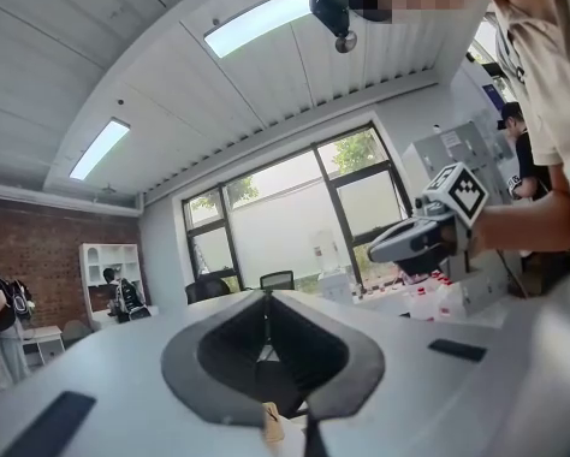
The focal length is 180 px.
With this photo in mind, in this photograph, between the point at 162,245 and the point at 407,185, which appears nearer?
the point at 407,185

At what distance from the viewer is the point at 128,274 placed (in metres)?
2.504

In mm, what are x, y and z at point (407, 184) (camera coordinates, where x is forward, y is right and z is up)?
(2138, 1617, 522)

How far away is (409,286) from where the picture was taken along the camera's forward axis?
197.6 centimetres

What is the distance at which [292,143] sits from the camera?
7.819 feet

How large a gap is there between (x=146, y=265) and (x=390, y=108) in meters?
5.015

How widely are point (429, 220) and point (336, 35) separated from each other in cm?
165.3

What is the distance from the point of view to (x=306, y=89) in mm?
1777

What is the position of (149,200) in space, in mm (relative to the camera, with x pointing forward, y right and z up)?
(2929, -2619, 477)

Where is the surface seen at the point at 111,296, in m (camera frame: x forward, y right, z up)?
(1.767, -2.249, -1.018)

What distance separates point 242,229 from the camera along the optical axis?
2.873 meters

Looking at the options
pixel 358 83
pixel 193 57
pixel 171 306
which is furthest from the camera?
pixel 171 306

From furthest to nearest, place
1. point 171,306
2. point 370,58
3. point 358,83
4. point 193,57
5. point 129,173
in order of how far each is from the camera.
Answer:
point 171,306
point 129,173
point 358,83
point 370,58
point 193,57

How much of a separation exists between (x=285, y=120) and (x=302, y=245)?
1.805 m

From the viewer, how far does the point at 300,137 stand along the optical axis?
90.49 inches

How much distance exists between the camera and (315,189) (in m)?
2.593

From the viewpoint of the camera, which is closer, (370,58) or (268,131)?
(370,58)

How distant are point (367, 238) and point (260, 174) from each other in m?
1.858

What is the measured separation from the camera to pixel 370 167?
2.364 m

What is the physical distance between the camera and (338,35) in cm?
91.1

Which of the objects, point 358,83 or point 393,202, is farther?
point 393,202

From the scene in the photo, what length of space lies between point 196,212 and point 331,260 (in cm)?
250.2

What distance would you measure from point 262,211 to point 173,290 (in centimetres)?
215.3
